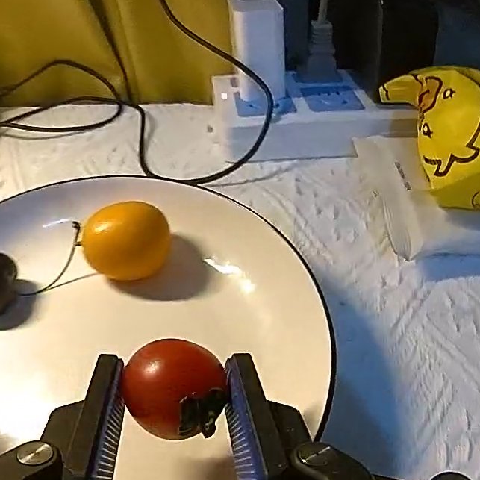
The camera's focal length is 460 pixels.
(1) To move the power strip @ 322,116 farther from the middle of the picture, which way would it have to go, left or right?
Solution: right
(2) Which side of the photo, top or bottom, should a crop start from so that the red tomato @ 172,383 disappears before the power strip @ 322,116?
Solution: bottom
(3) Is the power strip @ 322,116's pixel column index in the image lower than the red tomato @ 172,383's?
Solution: no
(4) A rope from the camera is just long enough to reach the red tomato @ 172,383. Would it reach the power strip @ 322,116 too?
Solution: no
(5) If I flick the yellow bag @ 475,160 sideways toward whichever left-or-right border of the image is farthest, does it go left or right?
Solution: left
